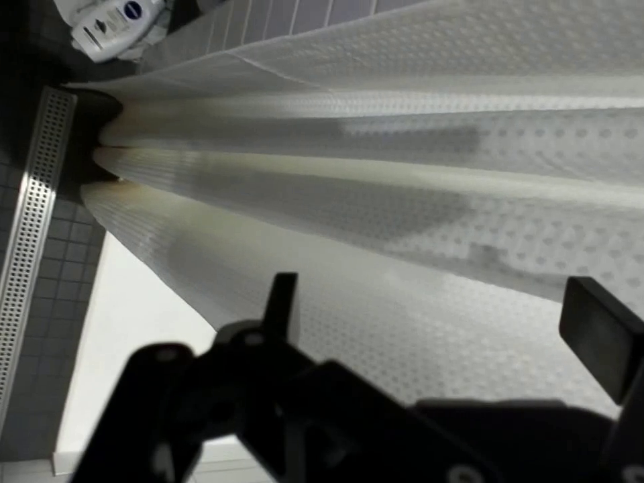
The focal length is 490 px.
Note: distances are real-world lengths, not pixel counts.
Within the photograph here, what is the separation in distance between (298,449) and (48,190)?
157.2 centimetres

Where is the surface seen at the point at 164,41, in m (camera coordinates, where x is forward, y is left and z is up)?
(1.265, 0.398, 0.505)

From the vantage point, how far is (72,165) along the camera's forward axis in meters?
1.466

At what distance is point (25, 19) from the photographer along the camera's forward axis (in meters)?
1.334

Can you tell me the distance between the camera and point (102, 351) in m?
1.617

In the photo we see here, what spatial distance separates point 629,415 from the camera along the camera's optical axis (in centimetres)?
8.2

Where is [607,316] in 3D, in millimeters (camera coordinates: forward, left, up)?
(131, -78, -21)

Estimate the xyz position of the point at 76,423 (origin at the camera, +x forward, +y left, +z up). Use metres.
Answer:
(1.622, 0.790, -0.588)

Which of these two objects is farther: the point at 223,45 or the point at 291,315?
the point at 223,45

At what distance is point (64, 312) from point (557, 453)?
168.7cm

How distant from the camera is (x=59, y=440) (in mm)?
1611

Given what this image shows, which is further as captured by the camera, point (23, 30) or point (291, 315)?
point (23, 30)

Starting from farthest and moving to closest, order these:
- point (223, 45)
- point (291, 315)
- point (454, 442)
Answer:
point (223, 45)
point (291, 315)
point (454, 442)

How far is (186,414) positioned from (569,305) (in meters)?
0.119

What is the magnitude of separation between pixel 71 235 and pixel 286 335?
156.4 centimetres

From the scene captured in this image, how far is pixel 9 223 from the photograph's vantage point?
4.649 feet

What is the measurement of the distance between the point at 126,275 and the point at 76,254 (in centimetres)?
15.5

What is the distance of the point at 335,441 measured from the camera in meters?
0.084

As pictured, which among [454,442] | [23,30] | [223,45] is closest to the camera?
[454,442]

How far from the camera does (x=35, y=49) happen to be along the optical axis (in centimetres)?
135.9

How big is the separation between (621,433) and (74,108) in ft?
5.263

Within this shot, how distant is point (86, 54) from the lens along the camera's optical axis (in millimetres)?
1422
